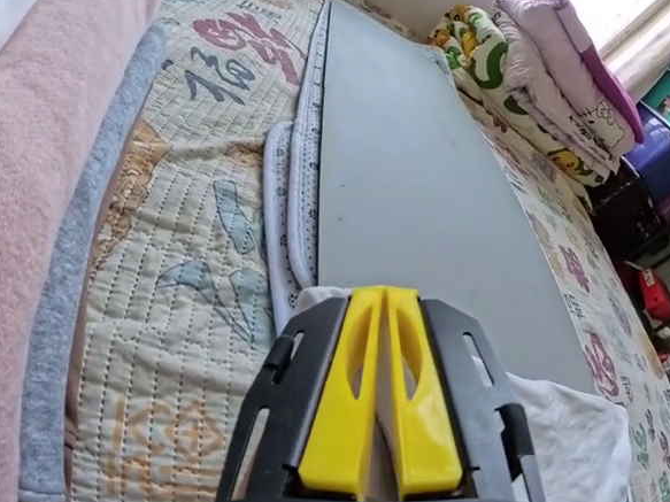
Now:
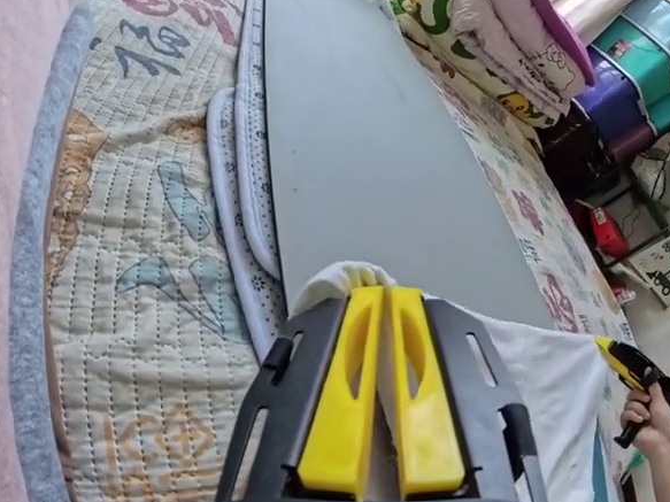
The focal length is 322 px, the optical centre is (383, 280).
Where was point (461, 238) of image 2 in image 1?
[502, 285]
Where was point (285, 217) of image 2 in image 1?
[328, 243]
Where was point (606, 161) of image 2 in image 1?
[655, 221]
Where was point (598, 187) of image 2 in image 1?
[647, 248]
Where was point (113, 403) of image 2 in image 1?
[131, 386]
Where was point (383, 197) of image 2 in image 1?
[426, 236]
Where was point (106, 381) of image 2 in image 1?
[129, 364]
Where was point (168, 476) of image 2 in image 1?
[170, 468]
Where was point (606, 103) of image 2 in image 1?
[655, 161]
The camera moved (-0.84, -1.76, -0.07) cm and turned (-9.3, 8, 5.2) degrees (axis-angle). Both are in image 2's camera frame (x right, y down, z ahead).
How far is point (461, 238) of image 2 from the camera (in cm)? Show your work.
Same point in image 1: (502, 285)
Lens distortion: small
Corrected for the turn = (502, 285) rotated by (9.3, -8, -5.2) degrees = (452, 225)
Disparity in y = 225 - 238 = -13 px
Pixels from centre = 225 - 280 = -55 px
Depth = (focal length × move down - pixels from centre × move ahead) / disparity = (322 × (-1.76) - (-55) × (-0.07)) / (-13) = (-566.72 - 3.85) / (-13) = -570.57 / (-13) = 43.9 cm
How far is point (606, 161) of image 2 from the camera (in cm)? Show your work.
Same point in image 1: (655, 221)
Lens distortion: too large to triangulate
Depth by eye ≈ 190.1 cm
